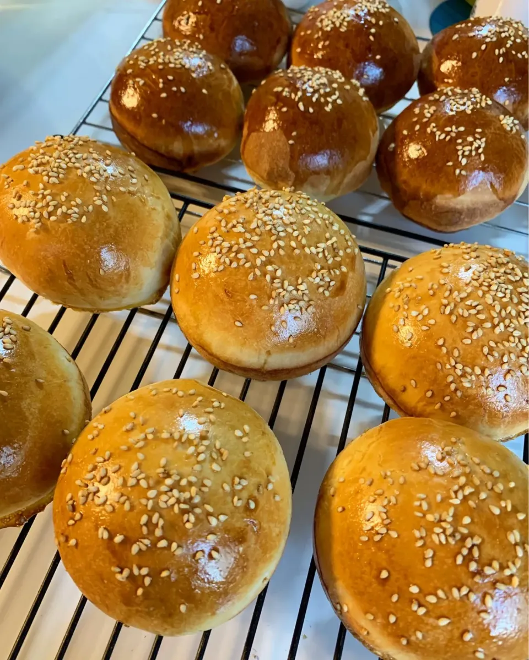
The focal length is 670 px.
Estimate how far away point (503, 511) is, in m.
0.23
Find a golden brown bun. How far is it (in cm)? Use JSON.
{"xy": [172, 507], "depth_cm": 22.8}
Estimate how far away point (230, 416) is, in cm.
25.4
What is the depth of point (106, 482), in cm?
23.5
